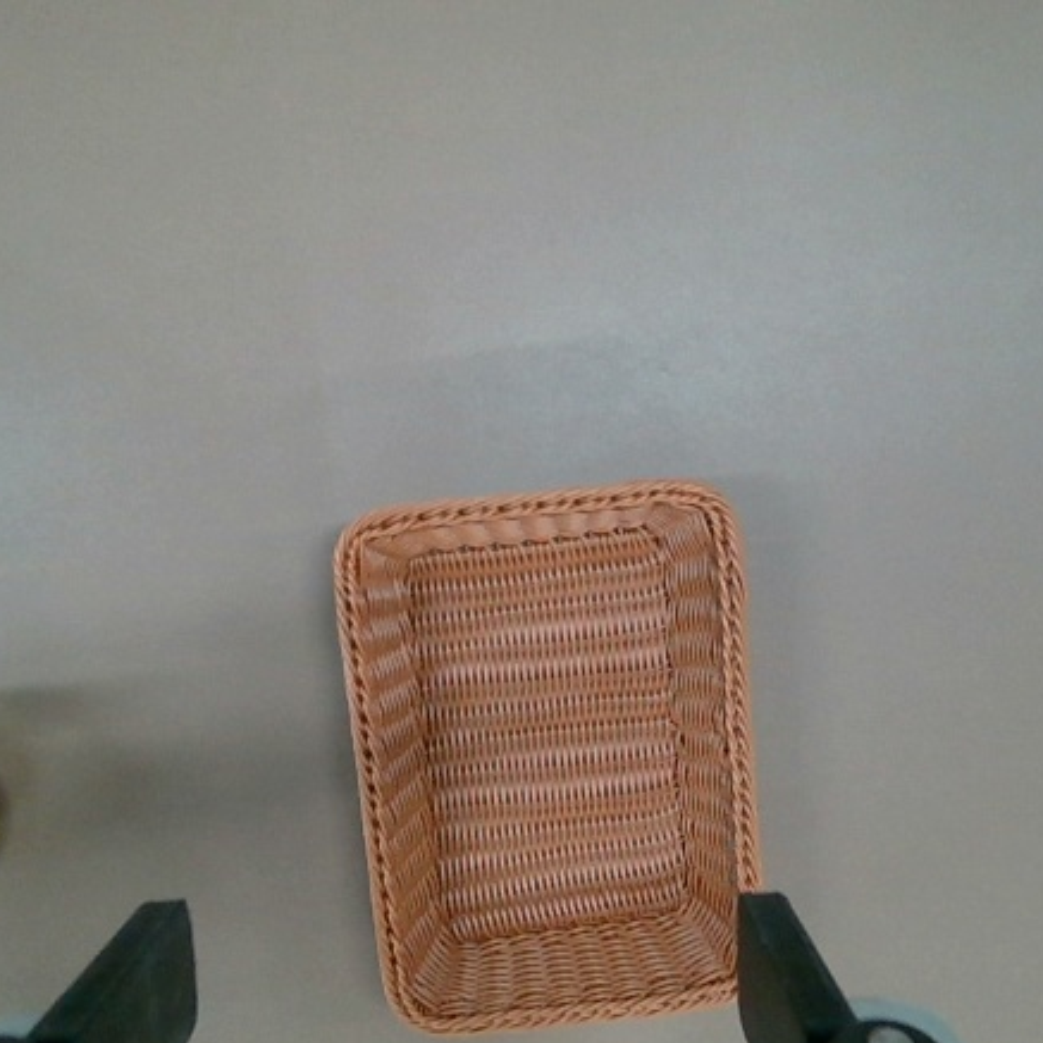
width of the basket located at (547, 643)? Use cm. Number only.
24.3
